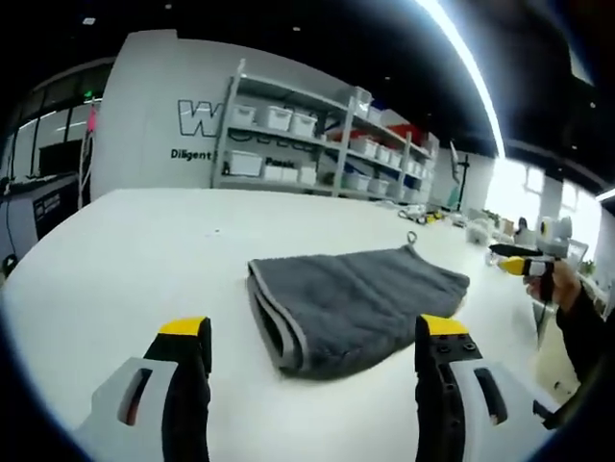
Distance of the surface at (332, 257) from the lens?
=> 0.309 m
Measured from the camera, is the surface at (301, 135) farther than the surface at (285, 238)?
=> yes
which is nearer, the surface at (276, 332) or the surface at (214, 156)
=> the surface at (276, 332)
Could you estimate how far the surface at (361, 337) is from the camera?
=> 0.151 m
Give an estimate of the distance between the surface at (205, 145) and the surface at (332, 257).
=> 2.434 m
